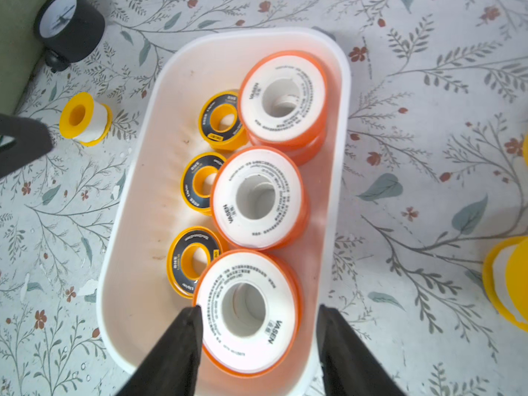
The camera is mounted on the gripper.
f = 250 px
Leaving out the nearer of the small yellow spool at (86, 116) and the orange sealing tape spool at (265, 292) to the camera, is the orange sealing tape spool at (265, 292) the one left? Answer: No.
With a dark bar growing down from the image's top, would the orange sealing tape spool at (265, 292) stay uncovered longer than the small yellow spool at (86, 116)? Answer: Yes.
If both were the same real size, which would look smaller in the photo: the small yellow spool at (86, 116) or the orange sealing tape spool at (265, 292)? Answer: The small yellow spool.
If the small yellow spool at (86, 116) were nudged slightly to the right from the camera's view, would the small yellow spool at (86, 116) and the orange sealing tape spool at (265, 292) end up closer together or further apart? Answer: Closer together.
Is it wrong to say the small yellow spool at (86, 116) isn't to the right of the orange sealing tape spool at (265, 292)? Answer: No.
